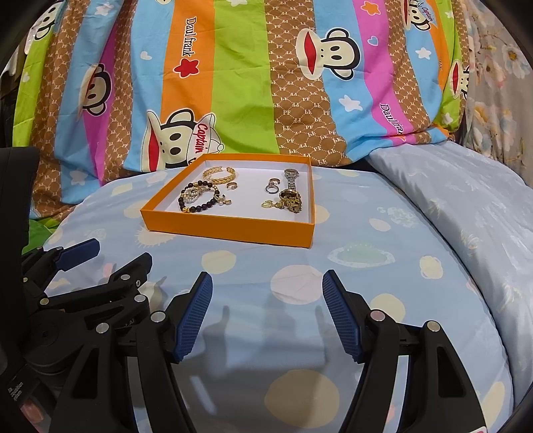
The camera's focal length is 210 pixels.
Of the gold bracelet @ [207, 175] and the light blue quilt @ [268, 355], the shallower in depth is the light blue quilt.
